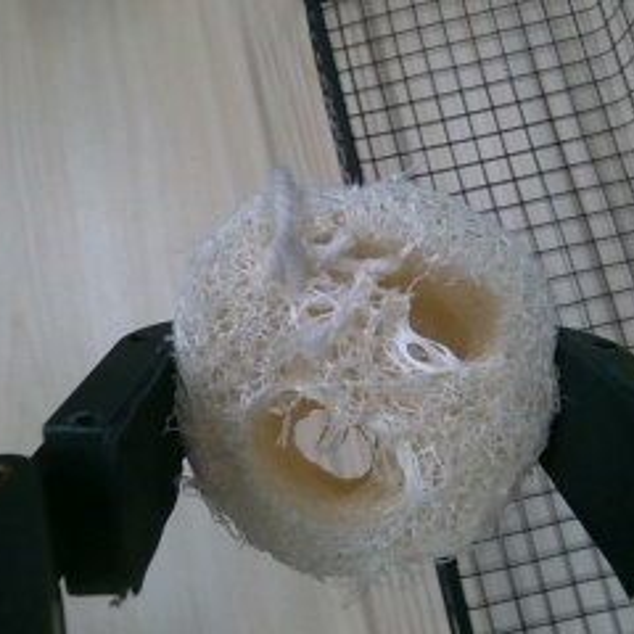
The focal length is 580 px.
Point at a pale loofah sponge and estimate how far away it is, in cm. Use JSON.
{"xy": [365, 318], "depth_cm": 7.3}
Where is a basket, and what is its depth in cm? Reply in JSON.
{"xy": [577, 112], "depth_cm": 28.3}
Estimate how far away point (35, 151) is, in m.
0.300
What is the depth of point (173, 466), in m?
0.086
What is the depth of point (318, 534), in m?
0.074
